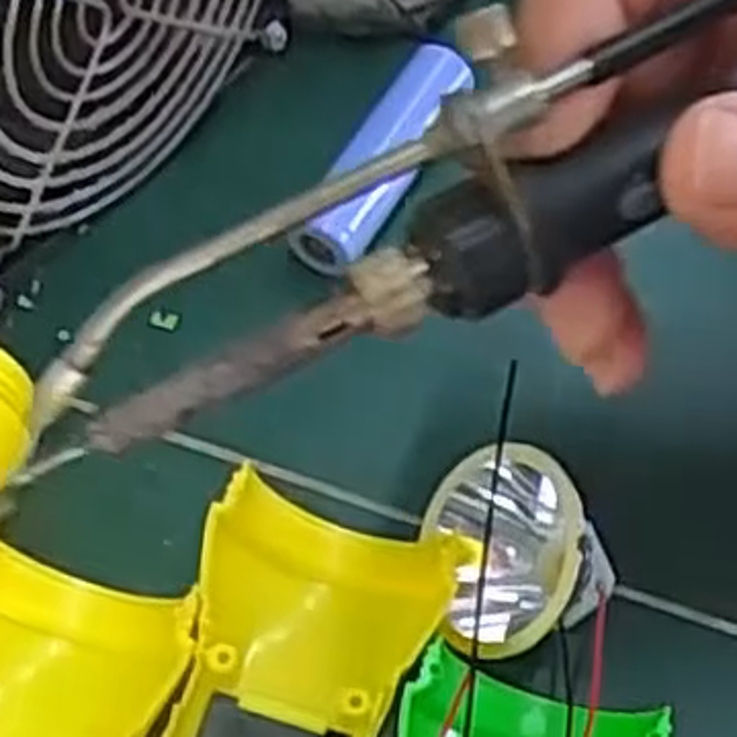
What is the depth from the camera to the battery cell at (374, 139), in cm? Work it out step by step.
Edges: (451, 46), (314, 270)
Real span parallel to the image plane ≈ 6.6 cm
Span in the image = sqrt((451 - 314)^2 + (270 - 46)^2) = 263 px
Focal length ≈ 1340 px
Distance = focal length * real span / span in the image = 1340 * 6.6 / 263 = 33.6 cm
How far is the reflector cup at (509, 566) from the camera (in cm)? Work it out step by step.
Edges: (464, 457), (542, 641)
Real span parallel to the image plane ≈ 4.2 cm
Span in the image = sqrt((542 - 464)^2 + (641 - 457)^2) = 200 px
Distance = focal length * real span / span in the image = 1340 * 4.2 / 200 = 28.1 cm
